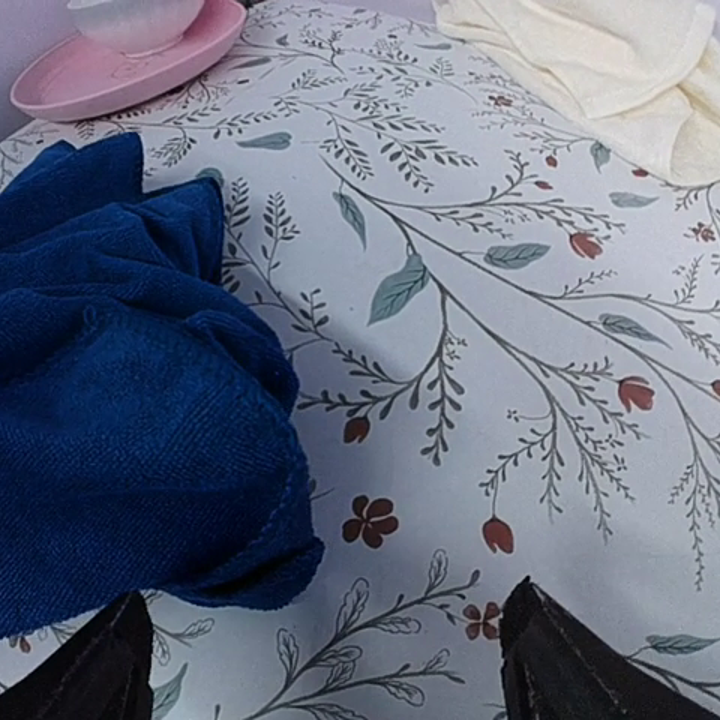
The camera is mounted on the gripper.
Of the pink plate located at (80, 81) and the blue towel located at (66, 434), the object located closer to the end-effector's fingertips is the blue towel.
Vertical direction of the blue towel located at (66, 434) from the cream towel located at (636, 71) in the frame: down
Decreasing the gripper's distance from the white bowl located at (135, 29) requires a lateral move to the left.
the cream towel located at (636, 71) is the destination; in depth from the camera, the blue towel located at (66, 434) goes farther
Moving the blue towel located at (66, 434) over to the cream towel located at (636, 71) requires a horizontal shift in the frame to the right.
the white bowl located at (135, 29) is the destination; in depth from the camera, the blue towel located at (66, 434) goes farther
